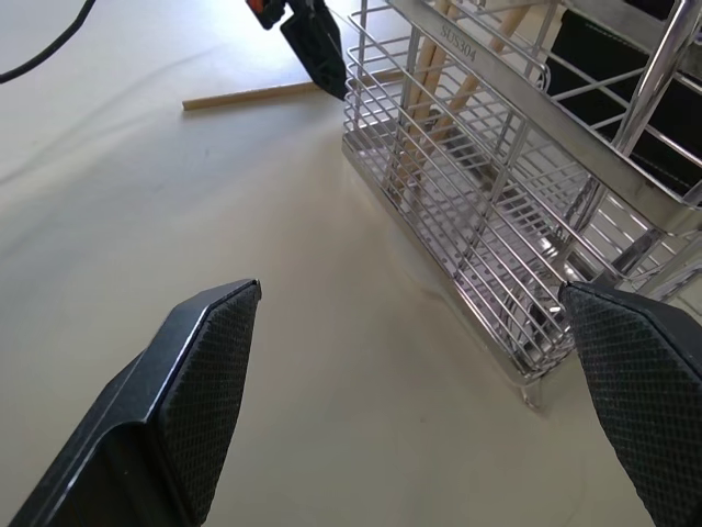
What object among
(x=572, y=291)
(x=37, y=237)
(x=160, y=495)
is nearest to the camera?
(x=160, y=495)

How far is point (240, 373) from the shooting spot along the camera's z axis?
8.8 centimetres

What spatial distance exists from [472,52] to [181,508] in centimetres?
16.4

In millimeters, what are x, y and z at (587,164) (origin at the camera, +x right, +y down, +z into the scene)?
(73, -30, 130)

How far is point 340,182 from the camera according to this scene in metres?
0.322

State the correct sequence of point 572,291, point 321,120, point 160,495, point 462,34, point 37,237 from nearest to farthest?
point 160,495 → point 572,291 → point 462,34 → point 37,237 → point 321,120

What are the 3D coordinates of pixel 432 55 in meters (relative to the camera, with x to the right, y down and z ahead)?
(0.050, -0.121, 0.249)

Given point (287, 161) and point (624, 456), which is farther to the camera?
point (287, 161)

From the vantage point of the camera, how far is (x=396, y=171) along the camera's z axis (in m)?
0.277

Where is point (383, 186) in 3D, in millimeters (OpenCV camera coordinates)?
(25, -54, 298)

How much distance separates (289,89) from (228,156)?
0.311 ft

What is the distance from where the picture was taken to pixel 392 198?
0.953 feet

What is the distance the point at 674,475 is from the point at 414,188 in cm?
23.9

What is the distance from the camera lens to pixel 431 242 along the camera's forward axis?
27.9 cm

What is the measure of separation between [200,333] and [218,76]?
0.384 meters

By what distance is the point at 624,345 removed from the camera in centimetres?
7.6

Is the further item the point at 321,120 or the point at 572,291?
the point at 321,120

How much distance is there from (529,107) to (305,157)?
21.6 centimetres

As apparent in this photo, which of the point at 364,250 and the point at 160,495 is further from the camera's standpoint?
the point at 364,250

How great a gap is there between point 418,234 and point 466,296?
0.051 m

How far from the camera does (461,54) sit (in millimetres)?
163

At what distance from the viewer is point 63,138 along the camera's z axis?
1.069ft

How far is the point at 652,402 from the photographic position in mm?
68
